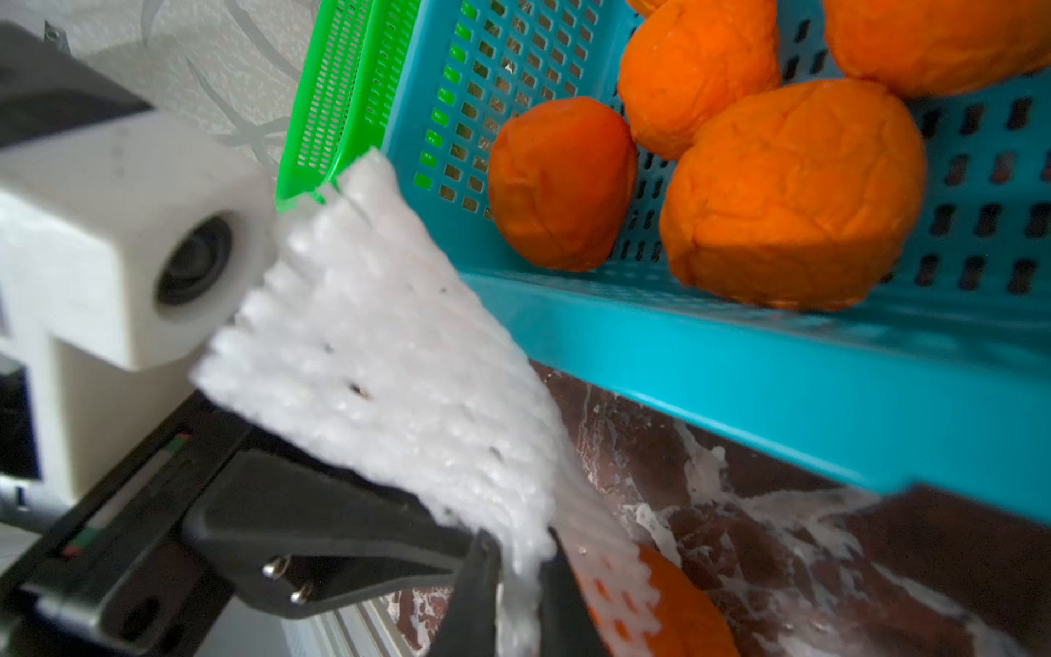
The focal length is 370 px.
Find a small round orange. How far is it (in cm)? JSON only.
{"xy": [564, 158], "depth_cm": 15.1}
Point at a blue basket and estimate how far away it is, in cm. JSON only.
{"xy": [895, 393], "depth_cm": 4.5}
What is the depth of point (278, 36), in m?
0.656
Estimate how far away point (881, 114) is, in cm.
9.4
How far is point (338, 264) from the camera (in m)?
0.066
